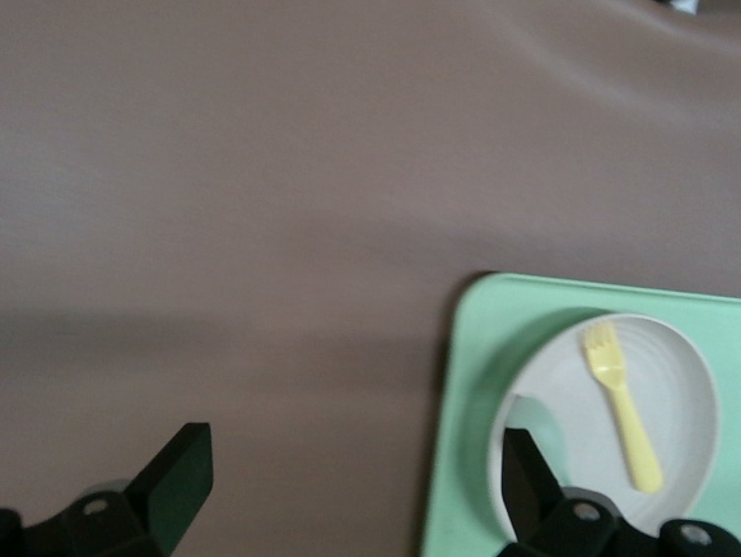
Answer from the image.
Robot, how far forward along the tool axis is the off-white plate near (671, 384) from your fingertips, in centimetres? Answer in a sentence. Along the gripper's pointing direction, the off-white plate near (671, 384) lies ahead of the fingertips by 22.4 centimetres.
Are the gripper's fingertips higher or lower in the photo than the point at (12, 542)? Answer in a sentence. In the photo, the gripper's fingertips appear higher than the point at (12, 542).
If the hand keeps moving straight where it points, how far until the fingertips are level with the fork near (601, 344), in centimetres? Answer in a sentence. Projected onto the approach axis, the distance from the fingertips to the fork near (601, 344) comes to 20.1 centimetres.
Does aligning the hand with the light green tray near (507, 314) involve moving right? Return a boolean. true
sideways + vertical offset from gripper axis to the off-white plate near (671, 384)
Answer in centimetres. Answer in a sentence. To center the off-white plate near (671, 384) on the tool axis, the gripper moves 23.6 centimetres to the right and 5.0 centimetres down.
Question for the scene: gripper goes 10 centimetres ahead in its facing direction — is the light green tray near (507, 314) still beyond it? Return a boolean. true
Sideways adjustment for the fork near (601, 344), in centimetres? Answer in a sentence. The arm's lateral step to align the jaws with the fork near (601, 344) is 16.8 centimetres to the right.
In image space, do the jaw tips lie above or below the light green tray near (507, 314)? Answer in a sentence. In the photo, the jaw tips are below the light green tray near (507, 314).
